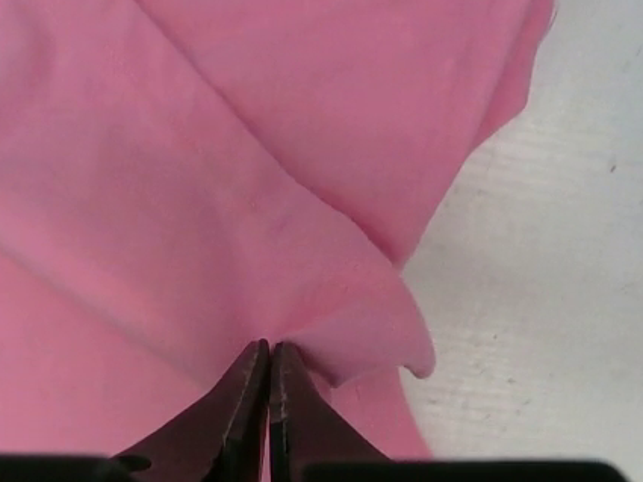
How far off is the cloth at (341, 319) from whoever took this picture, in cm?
17.6 centimeters from the camera.
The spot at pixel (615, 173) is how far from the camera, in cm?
The spot at pixel (615, 173) sits about 20.5 centimeters away.
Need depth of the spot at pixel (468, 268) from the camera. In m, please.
Estimated at 0.211 meters.
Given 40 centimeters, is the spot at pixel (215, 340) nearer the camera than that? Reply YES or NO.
YES
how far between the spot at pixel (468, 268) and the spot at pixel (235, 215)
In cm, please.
It's about 8.4 centimeters.
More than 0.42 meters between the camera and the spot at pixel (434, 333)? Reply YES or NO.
NO
